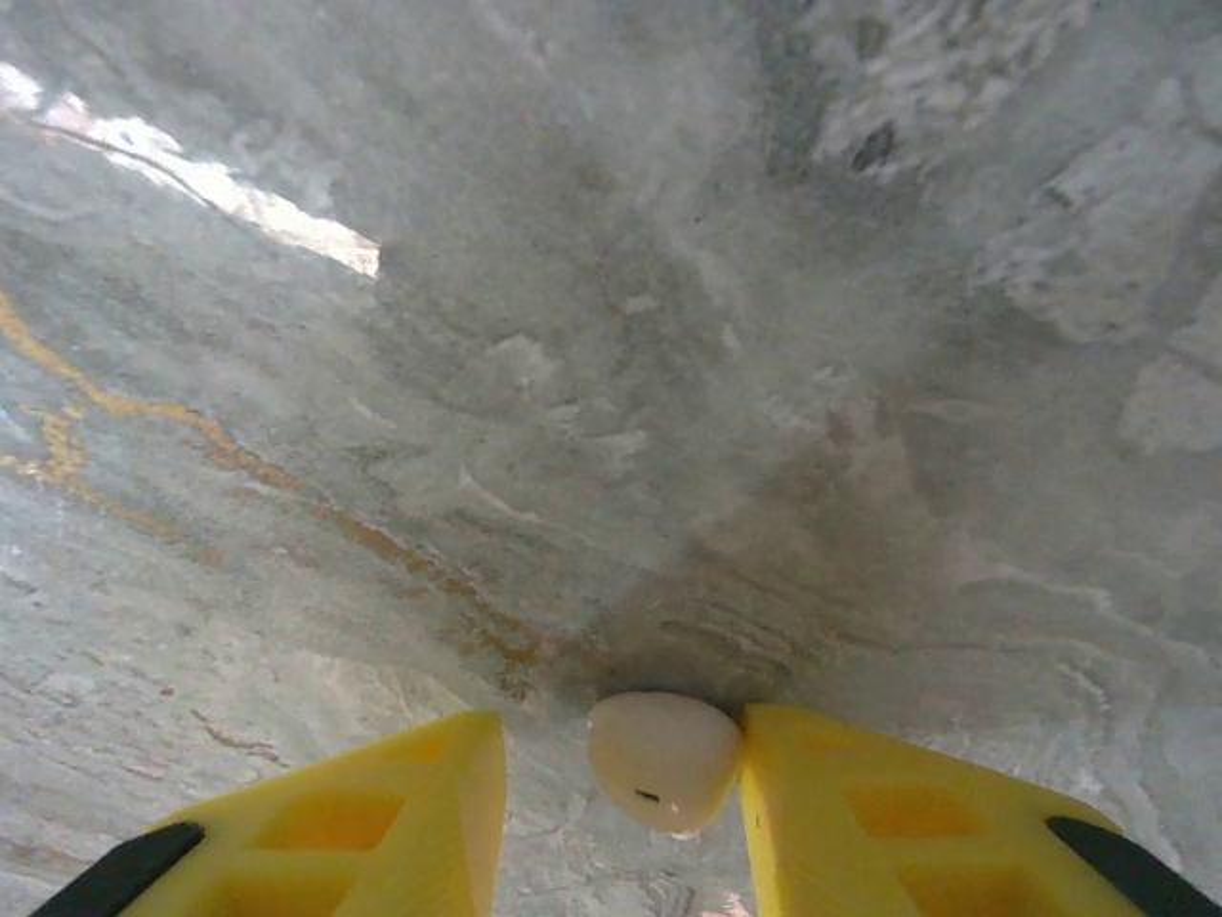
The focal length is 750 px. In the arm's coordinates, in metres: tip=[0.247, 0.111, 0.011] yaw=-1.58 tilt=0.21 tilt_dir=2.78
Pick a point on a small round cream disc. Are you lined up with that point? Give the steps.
Small round cream disc: pixel (663, 749)
Spot straight below the gripper: (622, 741)
Offset right in the image ~ 0.005 m
Offset up in the image ~ 0.007 m
Image right, in the arm's axes = (cos(yaw), sin(yaw)) = (cos(-1.58), sin(-1.58)) = (-0.009, -1.000)
Image up, in the arm's axes = (-sin(yaw), cos(yaw)) = (1.000, -0.009)
Move = offset right * image right + offset up * image up = 0.005 * (-0.009, -1.000) + 0.007 * (1.000, -0.009) = (0.007, -0.005) m
New position = tip + move = (0.247, 0.111) + (0.007, -0.005) = (0.254, 0.106) m
Distance to move = sqrt(0.007**2 + (-0.005)**2) = 0.009 m
Lined up (within 0.02 m)? 0.009 < 0.02, so yes
